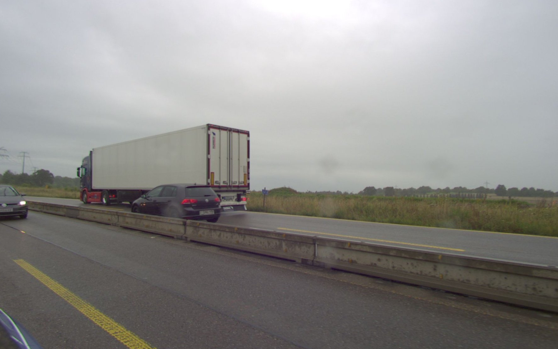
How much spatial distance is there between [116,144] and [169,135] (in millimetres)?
6176

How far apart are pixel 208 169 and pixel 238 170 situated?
1.54 meters

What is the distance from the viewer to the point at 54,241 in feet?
26.3

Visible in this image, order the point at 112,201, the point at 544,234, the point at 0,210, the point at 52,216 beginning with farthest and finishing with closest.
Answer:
1. the point at 112,201
2. the point at 52,216
3. the point at 0,210
4. the point at 544,234

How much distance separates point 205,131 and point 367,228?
7.96 metres

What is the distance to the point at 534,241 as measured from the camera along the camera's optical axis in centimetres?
813

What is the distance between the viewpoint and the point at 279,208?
1780 cm

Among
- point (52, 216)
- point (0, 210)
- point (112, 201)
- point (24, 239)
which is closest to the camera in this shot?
point (24, 239)

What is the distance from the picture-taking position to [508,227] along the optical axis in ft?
34.2

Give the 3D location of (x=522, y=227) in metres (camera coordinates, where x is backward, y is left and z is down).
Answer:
(-10.34, -7.79, 1.65)

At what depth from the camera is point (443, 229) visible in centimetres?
1028

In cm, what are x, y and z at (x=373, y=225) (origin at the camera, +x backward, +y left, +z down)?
(-1105, -329, 174)

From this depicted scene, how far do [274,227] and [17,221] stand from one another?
10643 millimetres

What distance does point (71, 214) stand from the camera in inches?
530

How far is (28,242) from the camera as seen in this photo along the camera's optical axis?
25.4 ft

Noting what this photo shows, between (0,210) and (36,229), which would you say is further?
(0,210)

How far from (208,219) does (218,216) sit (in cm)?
58

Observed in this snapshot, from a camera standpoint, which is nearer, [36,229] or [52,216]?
[36,229]

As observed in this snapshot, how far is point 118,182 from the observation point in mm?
19452

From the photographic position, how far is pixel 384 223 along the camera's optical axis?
12812 mm

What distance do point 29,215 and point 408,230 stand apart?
17.0m

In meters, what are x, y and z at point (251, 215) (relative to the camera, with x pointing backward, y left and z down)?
(-9.48, 0.83, 1.19)

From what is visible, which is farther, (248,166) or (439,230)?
(248,166)
